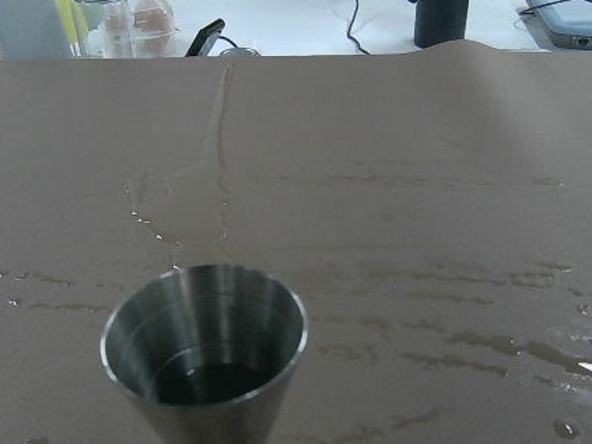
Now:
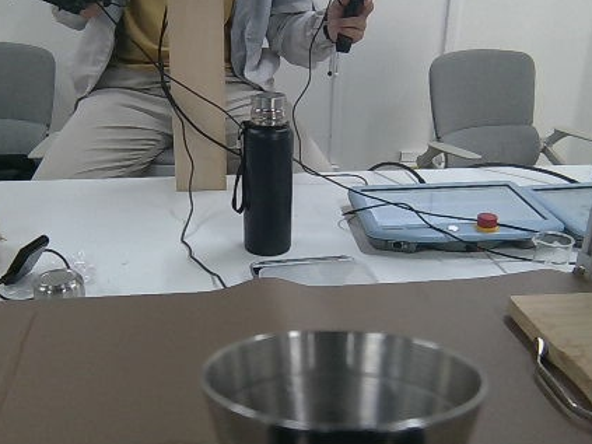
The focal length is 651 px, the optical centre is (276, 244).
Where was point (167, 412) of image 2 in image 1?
[377, 140]
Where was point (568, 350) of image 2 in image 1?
out of view
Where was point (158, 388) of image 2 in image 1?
[365, 123]
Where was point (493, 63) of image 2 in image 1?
out of view
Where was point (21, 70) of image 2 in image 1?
out of view
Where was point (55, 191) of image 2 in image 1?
out of view
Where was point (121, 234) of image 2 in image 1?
[286, 30]
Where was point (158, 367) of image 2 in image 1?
[362, 108]
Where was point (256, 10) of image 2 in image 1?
out of view
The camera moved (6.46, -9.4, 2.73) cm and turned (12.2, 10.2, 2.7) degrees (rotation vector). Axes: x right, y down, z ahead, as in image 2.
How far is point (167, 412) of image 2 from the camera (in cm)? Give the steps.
Same point in image 1: (377, 140)
Lens distortion: small
Without the rotation = (377, 140) rotated by (-12.2, -10.2, -2.7) degrees = (258, 278)
Disparity in y = 278 − 412 = -134 px
Pixels from centre = 278 − 244 = 34 px
Depth = (focal length × move down − pixels from centre × move ahead) / disparity = (651 × (-9.4) − 34 × 2.73) / (-134) = (-6119.4 − 92.82) / (-134) = -6212.22 / (-134) = 46.4 cm
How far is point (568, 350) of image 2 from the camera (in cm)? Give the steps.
Same point in image 1: out of view, so can't triangulate
Estimated depth ≈ 50.5 cm
